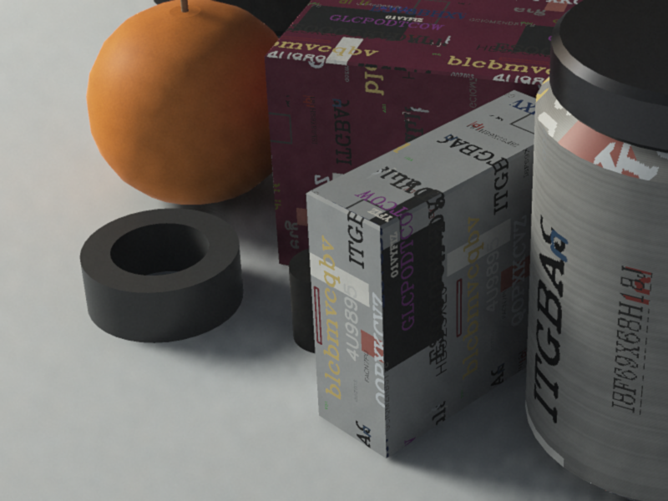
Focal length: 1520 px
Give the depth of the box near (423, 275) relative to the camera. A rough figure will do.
408 millimeters
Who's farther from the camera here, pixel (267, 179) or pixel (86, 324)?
pixel (267, 179)
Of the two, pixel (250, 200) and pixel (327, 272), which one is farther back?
pixel (250, 200)
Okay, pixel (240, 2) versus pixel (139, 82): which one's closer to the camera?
pixel (139, 82)
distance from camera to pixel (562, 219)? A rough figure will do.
377 millimeters
